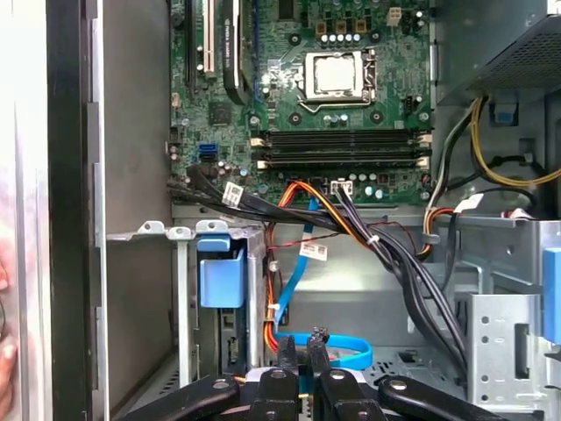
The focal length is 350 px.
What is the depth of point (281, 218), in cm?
26.9
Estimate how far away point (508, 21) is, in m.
0.210
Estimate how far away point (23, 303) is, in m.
0.363
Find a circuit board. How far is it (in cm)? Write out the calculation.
Location: (334, 109)
Opposite edges: (172, 102), (429, 102)
Size in pixels = 429 − 172 = 257 px
Actual size ≈ 23.9 cm
Distance from the camera = focal length × actual size / size in pixels = 350 × 23.9 / 257 = 32.5 cm
